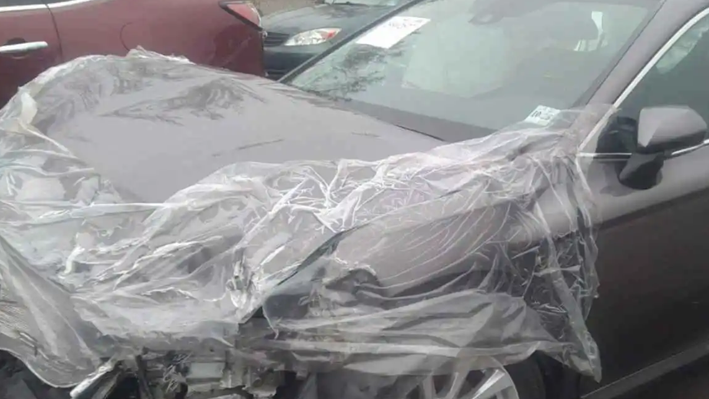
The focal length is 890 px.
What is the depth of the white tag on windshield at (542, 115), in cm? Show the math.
Edge pixels: (523, 122), (561, 111)
Real span ≈ 13.1 cm
Span in pixels = sqrt((561 - 523)^2 + (122 - 111)^2) = 40 px
Distance = focal length * real span / span in pixels = 890 * 13.1 / 40 = 291.5 cm
